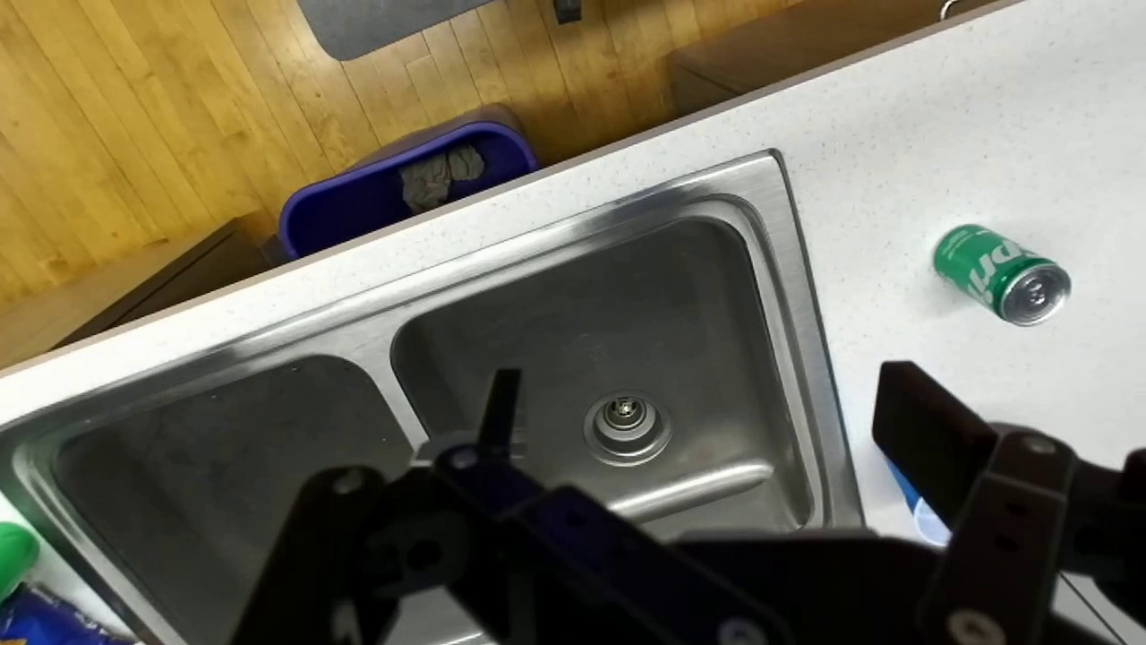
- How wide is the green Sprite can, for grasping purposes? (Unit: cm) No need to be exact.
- 6 cm.
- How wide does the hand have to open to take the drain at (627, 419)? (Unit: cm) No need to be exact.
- 11 cm.
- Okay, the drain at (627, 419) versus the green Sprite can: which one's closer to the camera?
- The green Sprite can.
